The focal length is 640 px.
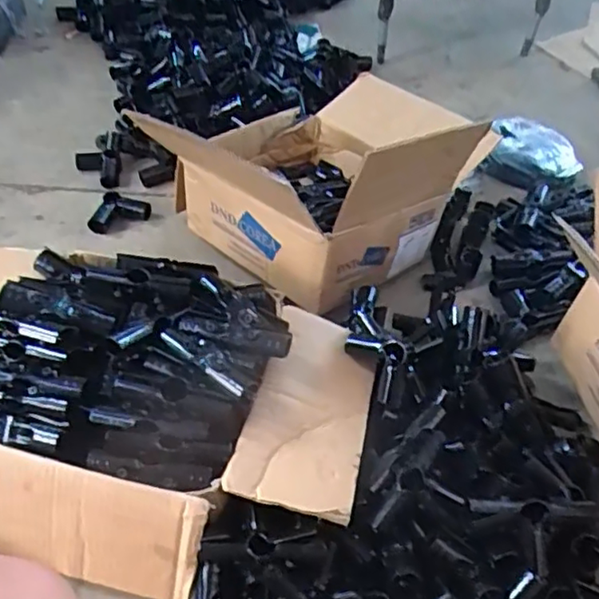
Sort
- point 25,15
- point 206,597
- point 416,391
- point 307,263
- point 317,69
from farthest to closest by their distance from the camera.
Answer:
1. point 25,15
2. point 317,69
3. point 307,263
4. point 416,391
5. point 206,597

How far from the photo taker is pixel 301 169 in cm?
119.0

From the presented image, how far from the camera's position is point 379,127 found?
1167 millimetres

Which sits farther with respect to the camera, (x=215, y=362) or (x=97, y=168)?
(x=97, y=168)

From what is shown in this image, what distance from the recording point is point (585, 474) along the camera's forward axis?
797mm

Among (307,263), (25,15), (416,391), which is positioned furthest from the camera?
(25,15)

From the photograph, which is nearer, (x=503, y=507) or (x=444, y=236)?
(x=503, y=507)

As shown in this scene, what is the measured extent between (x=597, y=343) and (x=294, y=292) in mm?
429

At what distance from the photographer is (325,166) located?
1.19 meters

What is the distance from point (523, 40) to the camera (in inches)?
62.33

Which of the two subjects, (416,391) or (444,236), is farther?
(444,236)

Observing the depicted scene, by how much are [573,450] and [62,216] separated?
0.88 meters

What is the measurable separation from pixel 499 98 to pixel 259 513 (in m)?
1.18

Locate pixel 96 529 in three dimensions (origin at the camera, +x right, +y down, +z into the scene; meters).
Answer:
(-0.215, 0.244, 0.670)

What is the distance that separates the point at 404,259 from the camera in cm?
101.6

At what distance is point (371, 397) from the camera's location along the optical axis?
77.9 centimetres

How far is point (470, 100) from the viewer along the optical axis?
147.5cm

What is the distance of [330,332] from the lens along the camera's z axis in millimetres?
828

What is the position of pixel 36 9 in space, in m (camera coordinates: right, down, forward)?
(-0.742, -0.816, 1.826)

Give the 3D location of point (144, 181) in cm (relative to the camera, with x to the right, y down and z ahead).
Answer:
(-29.4, -22.3, 121.6)

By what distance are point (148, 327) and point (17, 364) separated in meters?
0.15

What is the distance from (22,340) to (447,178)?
2.033ft

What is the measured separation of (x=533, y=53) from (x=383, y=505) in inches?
53.61
